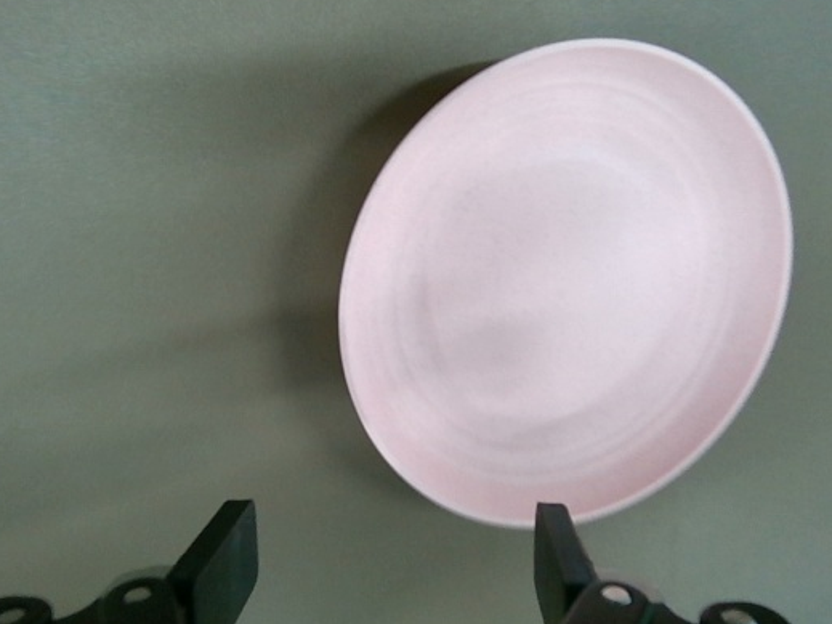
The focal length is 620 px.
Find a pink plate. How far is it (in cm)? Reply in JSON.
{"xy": [565, 279], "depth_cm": 27.4}
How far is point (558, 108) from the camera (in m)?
0.245
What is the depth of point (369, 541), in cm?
29.4
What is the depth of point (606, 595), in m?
0.110
